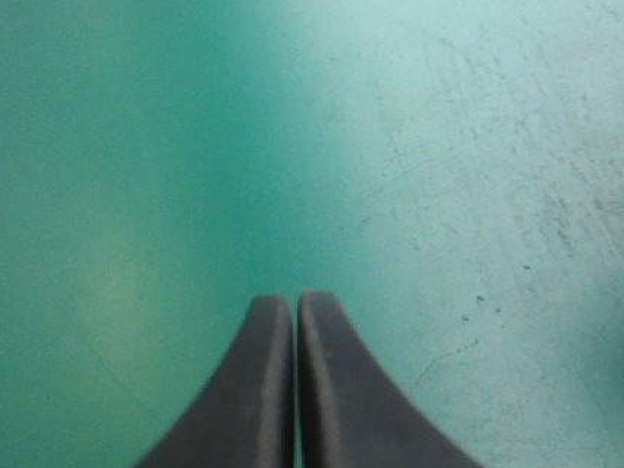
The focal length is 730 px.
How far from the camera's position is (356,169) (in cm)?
45.4

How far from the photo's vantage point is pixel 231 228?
0.453 m

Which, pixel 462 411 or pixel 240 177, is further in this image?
pixel 240 177

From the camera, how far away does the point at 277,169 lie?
1.535 feet

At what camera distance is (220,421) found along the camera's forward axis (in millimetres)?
82

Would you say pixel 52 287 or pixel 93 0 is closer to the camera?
pixel 52 287

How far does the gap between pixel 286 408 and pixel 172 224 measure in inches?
14.95

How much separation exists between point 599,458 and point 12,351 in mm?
325

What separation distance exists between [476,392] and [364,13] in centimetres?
28.3

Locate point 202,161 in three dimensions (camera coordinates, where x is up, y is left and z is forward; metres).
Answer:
(0.049, 0.074, 0.486)

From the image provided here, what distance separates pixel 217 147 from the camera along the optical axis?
48.9 cm

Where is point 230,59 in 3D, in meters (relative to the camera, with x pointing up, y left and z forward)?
(0.129, 0.061, 0.528)

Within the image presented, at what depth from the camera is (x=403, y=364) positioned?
388 mm

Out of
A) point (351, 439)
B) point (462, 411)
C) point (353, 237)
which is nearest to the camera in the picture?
point (351, 439)

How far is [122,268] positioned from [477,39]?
0.278 meters

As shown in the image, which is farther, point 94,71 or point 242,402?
point 94,71

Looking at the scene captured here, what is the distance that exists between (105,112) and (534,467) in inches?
14.44

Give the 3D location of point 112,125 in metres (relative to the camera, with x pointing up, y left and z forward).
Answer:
(0.079, 0.145, 0.521)

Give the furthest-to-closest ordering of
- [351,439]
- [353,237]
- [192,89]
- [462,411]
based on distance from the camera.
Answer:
1. [192,89]
2. [353,237]
3. [462,411]
4. [351,439]

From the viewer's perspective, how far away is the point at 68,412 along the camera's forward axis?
417 millimetres

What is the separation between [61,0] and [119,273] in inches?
11.51

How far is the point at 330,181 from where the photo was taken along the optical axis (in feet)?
1.490

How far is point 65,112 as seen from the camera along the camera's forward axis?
1.769 feet
